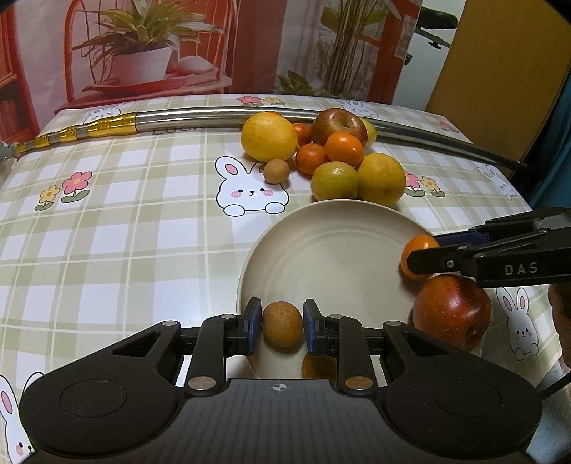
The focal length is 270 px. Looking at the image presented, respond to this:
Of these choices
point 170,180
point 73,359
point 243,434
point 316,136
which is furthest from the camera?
point 316,136

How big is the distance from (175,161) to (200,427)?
0.29 meters

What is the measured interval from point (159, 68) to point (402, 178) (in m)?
0.58

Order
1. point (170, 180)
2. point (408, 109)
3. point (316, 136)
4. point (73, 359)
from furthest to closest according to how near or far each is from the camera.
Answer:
point (408, 109) > point (316, 136) > point (170, 180) > point (73, 359)

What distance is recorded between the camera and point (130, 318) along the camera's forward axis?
0.17 meters

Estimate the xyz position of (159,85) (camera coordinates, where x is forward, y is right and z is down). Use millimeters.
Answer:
(514, -290, -376)

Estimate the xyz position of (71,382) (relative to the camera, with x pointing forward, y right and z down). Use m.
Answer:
(0.046, -0.054, 0.037)

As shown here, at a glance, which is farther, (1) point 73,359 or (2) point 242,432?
(1) point 73,359

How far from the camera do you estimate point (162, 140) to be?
30.1 cm

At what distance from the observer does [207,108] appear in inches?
12.34

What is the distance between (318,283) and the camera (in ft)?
0.66

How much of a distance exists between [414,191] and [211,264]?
0.26 metres

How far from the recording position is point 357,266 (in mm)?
216

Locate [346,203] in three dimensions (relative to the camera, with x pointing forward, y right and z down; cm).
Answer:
(22.9, 5.8, -3.3)

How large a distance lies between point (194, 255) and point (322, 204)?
113 mm

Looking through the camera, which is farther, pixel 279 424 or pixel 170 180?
pixel 170 180

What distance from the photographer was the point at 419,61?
2.589 feet

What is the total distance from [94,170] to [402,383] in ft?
1.13

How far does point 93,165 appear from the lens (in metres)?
0.26

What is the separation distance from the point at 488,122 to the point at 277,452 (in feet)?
2.53

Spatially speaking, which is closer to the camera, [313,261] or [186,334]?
[186,334]

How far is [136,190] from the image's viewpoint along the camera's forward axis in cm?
24.2

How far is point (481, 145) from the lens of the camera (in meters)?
0.52
